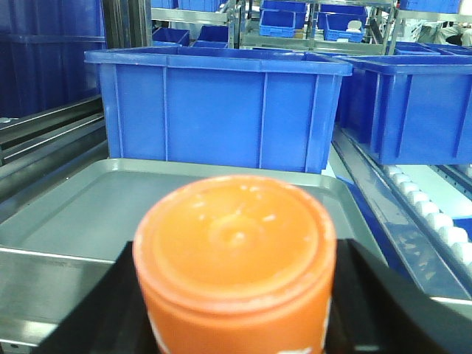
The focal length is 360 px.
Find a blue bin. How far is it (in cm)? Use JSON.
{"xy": [222, 111], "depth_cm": 51.9}
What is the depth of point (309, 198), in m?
0.09
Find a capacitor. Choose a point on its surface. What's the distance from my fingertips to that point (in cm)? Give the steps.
Where the fingertips would meet: pixel (235, 255), depth ≈ 12.0 cm
Capacitor: pixel (234, 258), depth ≈ 7.7 cm
Ahead = object depth - fingertip depth = 7.7 - 12.0 = -4.3 cm
Right of the fingertips ≈ 0.0 cm
Down from the fingertips ≈ -1.0 cm
Straight-line distance = √(ahead² + right² + down²) = √((-4.3)² + 0.0² + (-1.0)²) = 4.4 cm
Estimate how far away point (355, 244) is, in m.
0.11
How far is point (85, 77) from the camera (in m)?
0.98
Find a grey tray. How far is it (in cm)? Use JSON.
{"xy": [103, 206], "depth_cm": 43.3}
